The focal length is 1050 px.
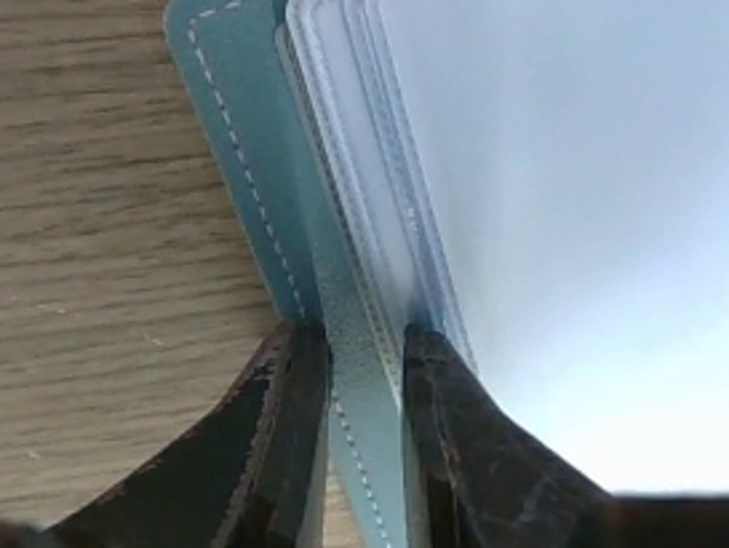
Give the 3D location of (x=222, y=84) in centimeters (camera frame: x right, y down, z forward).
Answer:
(-1.8, -2.4, 13.2)

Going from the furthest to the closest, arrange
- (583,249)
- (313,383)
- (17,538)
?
(583,249) > (313,383) > (17,538)

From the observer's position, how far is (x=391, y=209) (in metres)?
0.14

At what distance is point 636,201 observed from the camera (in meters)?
0.14

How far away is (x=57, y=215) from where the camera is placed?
0.456 feet

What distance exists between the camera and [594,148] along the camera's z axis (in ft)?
0.46

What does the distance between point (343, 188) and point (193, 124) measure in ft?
0.07

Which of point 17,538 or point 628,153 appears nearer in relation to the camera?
point 17,538

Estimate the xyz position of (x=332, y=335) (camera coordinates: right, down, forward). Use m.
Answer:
(-0.004, 0.009, 0.150)

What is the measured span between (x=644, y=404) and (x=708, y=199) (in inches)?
1.35

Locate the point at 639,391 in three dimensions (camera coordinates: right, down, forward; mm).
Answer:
(42, 18, 159)

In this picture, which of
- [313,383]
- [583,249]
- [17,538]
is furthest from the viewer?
[583,249]

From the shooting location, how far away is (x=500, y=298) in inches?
5.77

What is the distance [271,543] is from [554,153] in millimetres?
77

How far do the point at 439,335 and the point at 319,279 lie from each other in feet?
0.06

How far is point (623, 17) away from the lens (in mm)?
131

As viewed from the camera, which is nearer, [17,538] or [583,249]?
[17,538]

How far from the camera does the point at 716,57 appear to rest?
136 millimetres

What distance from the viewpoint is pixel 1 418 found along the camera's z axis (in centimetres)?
15.2

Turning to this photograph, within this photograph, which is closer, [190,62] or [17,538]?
[17,538]

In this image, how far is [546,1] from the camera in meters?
0.13
